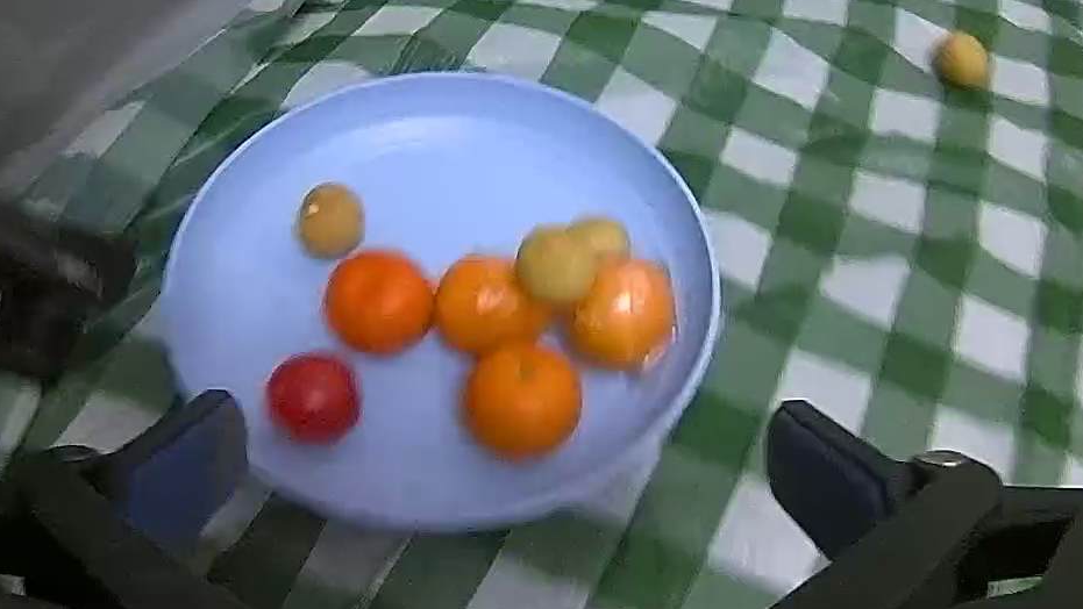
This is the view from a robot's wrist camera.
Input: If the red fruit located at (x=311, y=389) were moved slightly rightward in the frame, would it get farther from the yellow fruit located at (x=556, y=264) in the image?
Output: No.
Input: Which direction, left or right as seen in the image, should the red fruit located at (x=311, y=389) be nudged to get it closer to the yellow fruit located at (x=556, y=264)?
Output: Right.
